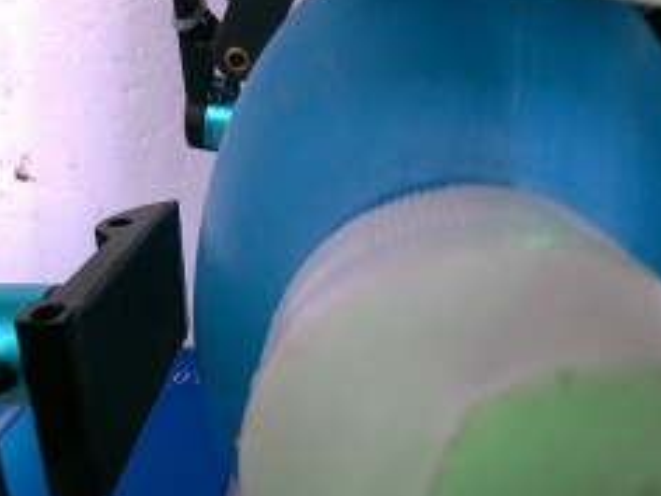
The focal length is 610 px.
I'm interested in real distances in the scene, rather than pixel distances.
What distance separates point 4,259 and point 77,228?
4.1 centimetres

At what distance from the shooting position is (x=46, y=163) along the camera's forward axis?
0.949 feet

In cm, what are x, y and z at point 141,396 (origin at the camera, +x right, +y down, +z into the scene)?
(-2.7, 2.2, 8.9)

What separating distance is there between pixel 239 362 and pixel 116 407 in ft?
0.065

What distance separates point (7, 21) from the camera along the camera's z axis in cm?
26.7

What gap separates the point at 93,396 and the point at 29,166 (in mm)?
248

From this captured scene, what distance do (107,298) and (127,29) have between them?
22.4cm

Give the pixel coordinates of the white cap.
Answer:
(505, 407)

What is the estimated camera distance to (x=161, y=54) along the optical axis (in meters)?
0.273

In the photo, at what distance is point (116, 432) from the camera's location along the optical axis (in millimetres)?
82

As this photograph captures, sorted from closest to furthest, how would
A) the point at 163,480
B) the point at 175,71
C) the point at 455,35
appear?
the point at 455,35, the point at 163,480, the point at 175,71

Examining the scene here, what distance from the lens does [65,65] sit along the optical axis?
10.79 inches

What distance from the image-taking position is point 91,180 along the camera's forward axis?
0.292 metres

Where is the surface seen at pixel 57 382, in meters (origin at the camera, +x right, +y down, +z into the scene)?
(-0.033, 0.016, 0.073)

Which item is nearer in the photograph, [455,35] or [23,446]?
[455,35]

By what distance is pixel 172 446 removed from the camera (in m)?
0.247

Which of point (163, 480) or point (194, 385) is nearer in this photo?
point (163, 480)

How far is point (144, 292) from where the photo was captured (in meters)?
0.092
